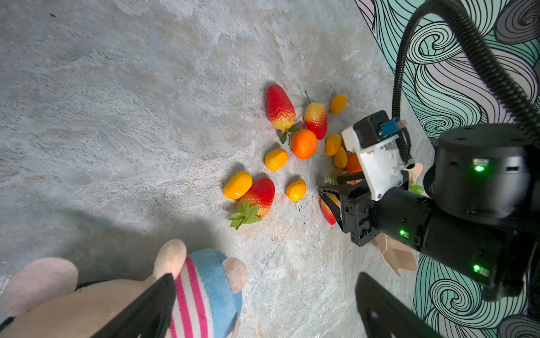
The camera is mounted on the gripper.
whats the distance gripper tips -> the red strawberry at 282,114
Use cm.
=> 20.3
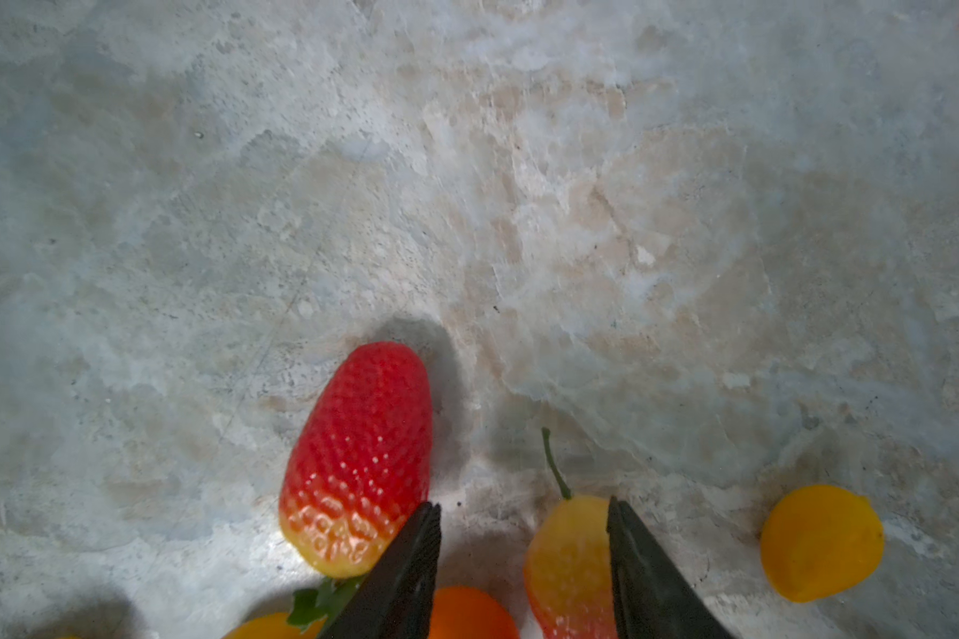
whats the distance gripper tips -> the red strawberry at 358,475
Use cm.
=> 4.3
